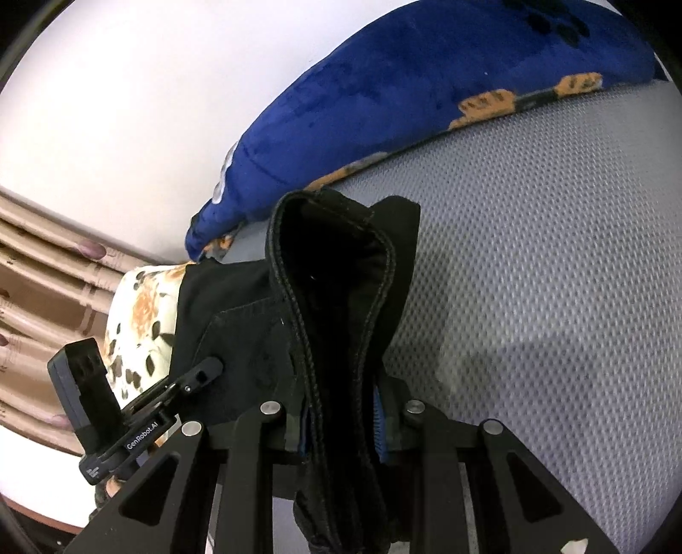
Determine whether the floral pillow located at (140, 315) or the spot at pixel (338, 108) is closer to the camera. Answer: the spot at pixel (338, 108)
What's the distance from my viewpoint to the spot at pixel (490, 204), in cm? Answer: 16.3 centimeters
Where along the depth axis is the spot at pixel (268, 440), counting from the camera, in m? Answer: 0.066 meters
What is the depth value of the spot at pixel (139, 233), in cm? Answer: 69.1 centimeters
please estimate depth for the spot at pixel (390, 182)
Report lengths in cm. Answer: 23.8 centimeters
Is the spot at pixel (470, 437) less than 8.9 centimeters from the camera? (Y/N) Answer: Y
